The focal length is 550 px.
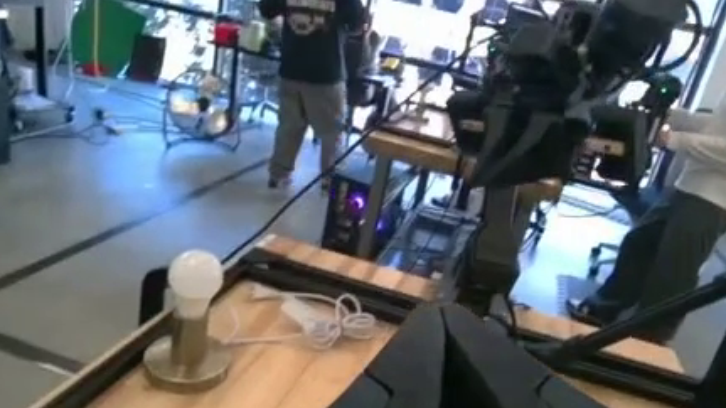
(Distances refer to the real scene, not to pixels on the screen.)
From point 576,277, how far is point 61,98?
4.265 metres

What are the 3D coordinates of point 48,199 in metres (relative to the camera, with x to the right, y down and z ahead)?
(-1.744, -0.018, 3.119)

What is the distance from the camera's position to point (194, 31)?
5043mm

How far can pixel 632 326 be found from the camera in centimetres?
73.4

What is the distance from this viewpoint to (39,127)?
4158 mm

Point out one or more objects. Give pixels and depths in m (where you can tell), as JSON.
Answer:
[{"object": "white cable", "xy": [309, 316]}, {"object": "lamp", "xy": [192, 322], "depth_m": 0.624}]

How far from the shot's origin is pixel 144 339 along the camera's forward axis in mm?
674

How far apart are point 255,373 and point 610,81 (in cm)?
51.2

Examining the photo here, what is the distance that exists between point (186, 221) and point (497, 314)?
266.2 cm

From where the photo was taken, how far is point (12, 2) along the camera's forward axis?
3662 mm

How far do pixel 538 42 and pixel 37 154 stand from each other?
4.025m

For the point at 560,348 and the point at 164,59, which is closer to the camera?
the point at 560,348

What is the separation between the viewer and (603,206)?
4281 millimetres

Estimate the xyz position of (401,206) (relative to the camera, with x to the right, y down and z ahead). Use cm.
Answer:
(22.2, 1.8, 306.5)

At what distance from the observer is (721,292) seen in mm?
687

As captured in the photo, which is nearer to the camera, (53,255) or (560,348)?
(560,348)

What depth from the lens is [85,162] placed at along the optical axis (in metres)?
3.732

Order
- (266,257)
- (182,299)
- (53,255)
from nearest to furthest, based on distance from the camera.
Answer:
1. (182,299)
2. (266,257)
3. (53,255)
